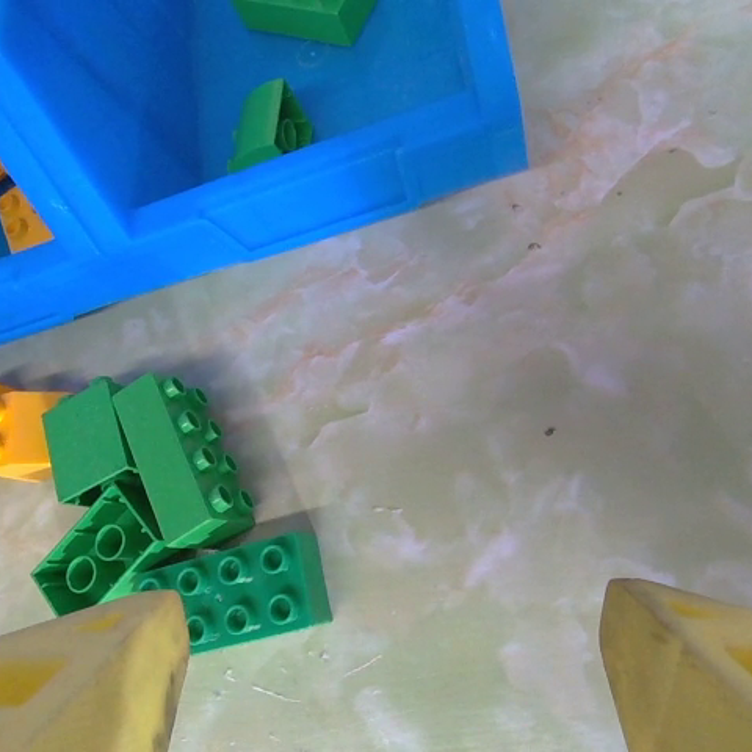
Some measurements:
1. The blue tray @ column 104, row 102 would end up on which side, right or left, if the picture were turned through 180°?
Right.
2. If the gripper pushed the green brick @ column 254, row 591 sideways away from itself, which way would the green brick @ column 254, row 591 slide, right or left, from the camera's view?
Left.
